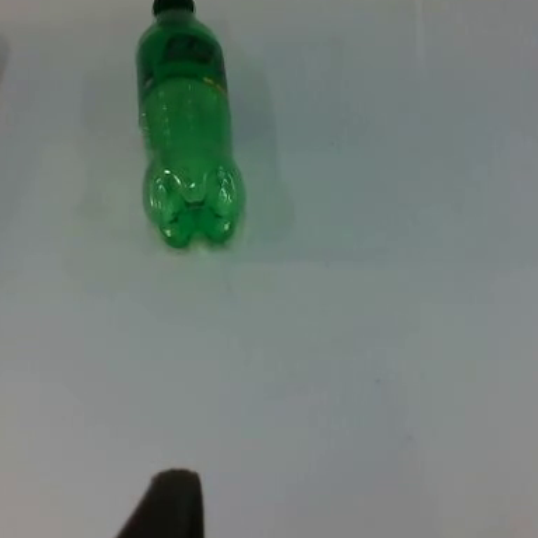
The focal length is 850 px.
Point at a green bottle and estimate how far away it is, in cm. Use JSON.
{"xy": [192, 180], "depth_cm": 49.8}
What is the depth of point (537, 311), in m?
0.483
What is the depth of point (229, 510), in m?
0.412
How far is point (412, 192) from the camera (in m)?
0.549
